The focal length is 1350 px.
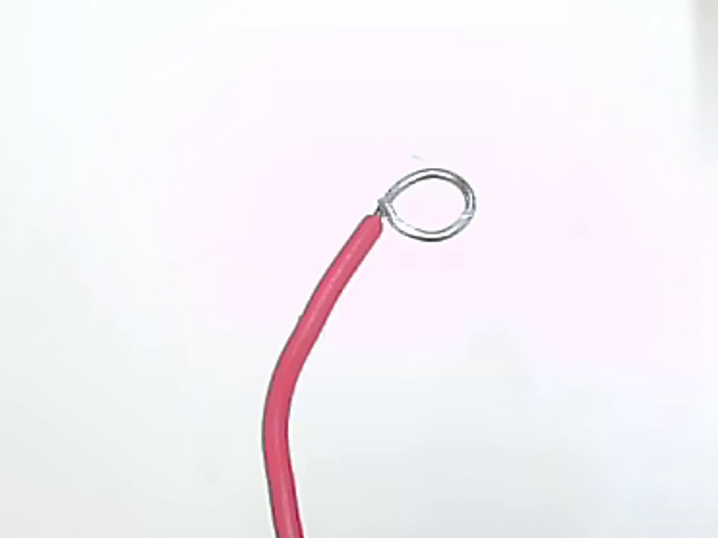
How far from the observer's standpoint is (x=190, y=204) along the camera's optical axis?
274 mm

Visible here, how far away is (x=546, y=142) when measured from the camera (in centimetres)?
27.7

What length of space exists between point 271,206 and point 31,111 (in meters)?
0.063

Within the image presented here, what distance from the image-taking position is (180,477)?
9.69 inches

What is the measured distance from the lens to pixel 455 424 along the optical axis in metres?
0.248

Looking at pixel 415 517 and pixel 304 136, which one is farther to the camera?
pixel 304 136

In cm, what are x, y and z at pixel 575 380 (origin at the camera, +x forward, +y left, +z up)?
(25.1, -4.1, -2.1)

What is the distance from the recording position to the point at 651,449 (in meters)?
0.243

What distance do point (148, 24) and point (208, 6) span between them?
0.047 feet

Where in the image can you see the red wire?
(275, 420)

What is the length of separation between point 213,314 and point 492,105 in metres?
0.074

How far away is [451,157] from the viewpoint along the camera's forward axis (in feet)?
0.906

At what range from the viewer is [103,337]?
0.261 meters

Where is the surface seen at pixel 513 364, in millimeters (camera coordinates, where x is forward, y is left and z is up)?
(253, -29, -18)

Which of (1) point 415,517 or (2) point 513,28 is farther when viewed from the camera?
(2) point 513,28

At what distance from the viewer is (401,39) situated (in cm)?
29.1

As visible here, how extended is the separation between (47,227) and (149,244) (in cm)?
2.4
